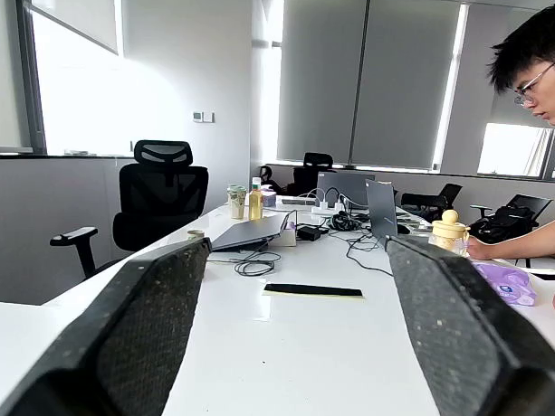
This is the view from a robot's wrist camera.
The nearer to the camera, of the point at [271, 354] and the thin black strip located at [312, 290], is the point at [271, 354].
A straight line from the point at [312, 377] to the point at [169, 279] would be 36.1 centimetres long.
The point at [312, 377] appears at a camera distance of 35.6 centimetres.
Depth-wise, of the point at [169, 279] and the point at [496, 261], the nearer is the point at [169, 279].
Along the camera's viewing axis, the point at [365, 404] is 31.6 centimetres out.
Judging by eye, the point at [407, 301] is 8.0 centimetres from the camera.
From where the picture was taken, the point at [39, 89] is about 156.9 centimetres away.
The estimated distance from the thin black strip located at [312, 290] to the point at [407, 301] is 54.8 centimetres.
